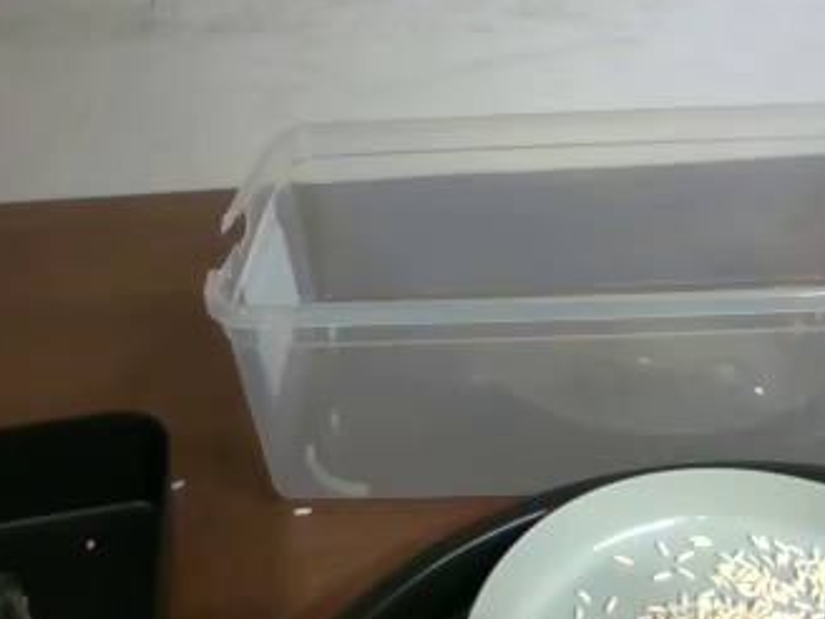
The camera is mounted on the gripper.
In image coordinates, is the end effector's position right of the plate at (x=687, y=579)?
No
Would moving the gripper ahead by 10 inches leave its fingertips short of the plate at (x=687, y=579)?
No
